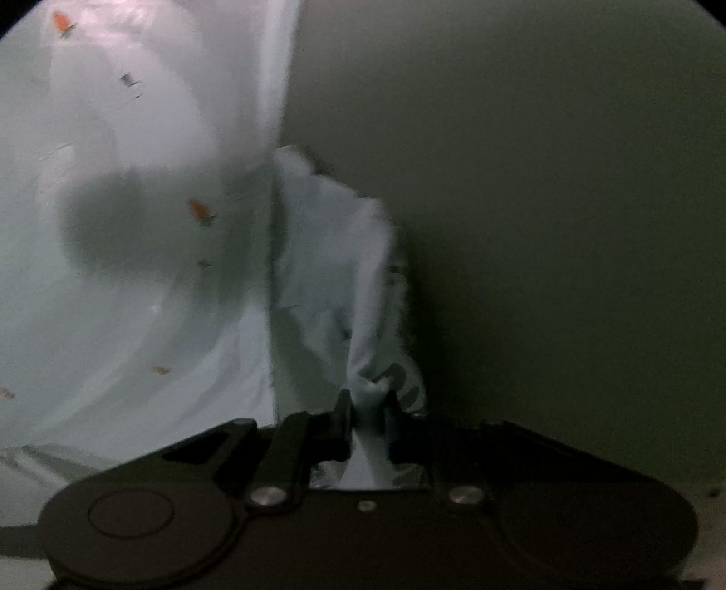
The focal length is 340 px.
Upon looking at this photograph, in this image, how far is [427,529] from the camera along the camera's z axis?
1.86 inches

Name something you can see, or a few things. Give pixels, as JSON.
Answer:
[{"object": "plain grey-green counter", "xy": [544, 204]}]

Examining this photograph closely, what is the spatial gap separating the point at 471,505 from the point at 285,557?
3.3cm

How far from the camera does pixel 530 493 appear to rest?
0.174ft

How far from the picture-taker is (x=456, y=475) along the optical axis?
0.06m

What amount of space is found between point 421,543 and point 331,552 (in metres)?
0.01

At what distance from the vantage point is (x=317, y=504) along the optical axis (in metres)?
0.05

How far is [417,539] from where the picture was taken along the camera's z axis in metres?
0.04

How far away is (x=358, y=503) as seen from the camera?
0.06m

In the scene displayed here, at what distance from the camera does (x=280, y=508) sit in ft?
0.17

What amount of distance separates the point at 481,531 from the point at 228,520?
0.04 metres

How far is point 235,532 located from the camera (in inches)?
1.75

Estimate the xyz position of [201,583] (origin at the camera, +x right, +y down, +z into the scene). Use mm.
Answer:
(-24, 38, 32)

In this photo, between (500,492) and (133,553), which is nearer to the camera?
(133,553)

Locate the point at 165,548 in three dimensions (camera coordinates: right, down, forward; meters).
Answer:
(-0.032, 0.036, 0.036)
